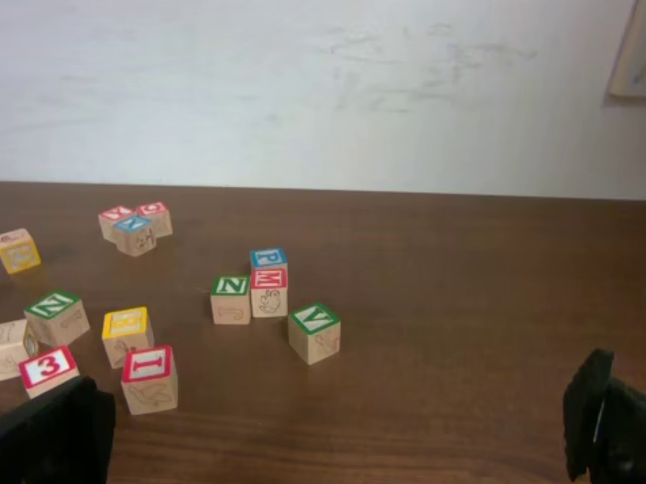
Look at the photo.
Give me the side offset to the yellow-faced cube seen at (128, 336), measured from the fingertips. In millimeters, please.
137 to the left
Ignoring left-right and up-down, how far ahead of the fingers along the approach axis is the yellow-faced cube seen at (128, 336) in millimeters?
188
